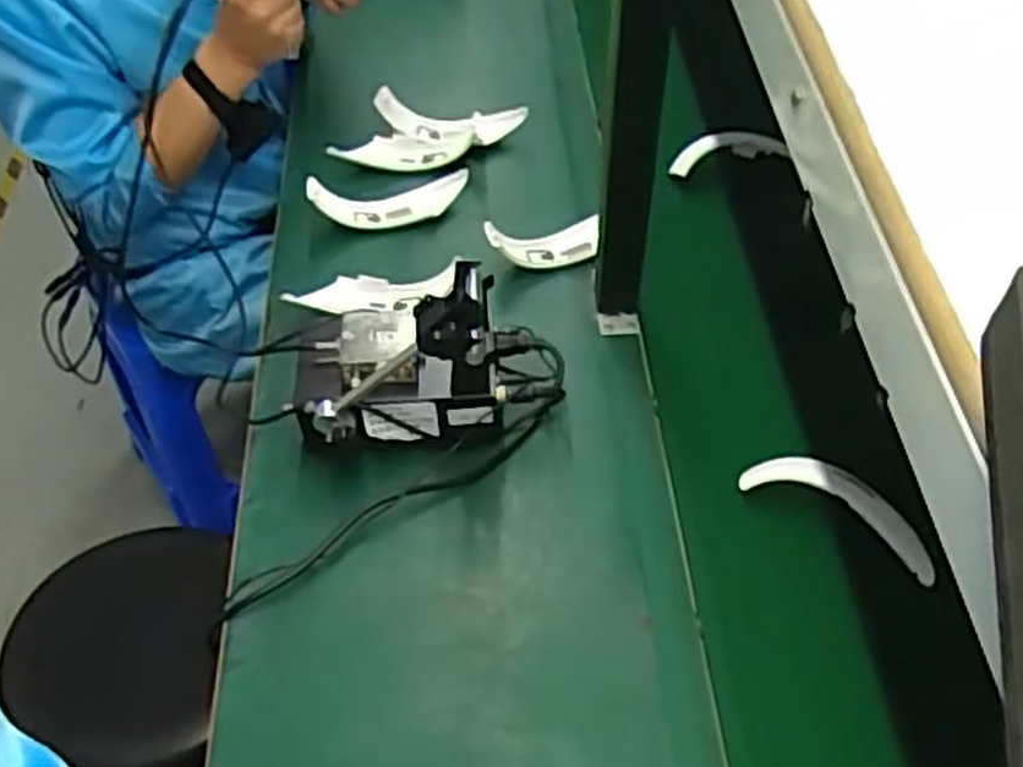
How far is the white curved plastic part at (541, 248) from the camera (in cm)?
101.4
